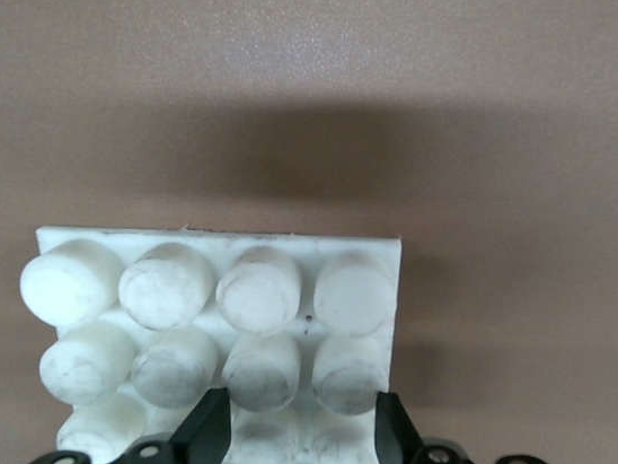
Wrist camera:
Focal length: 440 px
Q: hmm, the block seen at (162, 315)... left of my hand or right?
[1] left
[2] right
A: [1] left
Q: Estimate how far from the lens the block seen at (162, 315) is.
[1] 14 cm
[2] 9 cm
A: [1] 14 cm
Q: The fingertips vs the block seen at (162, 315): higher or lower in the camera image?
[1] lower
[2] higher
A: [1] lower
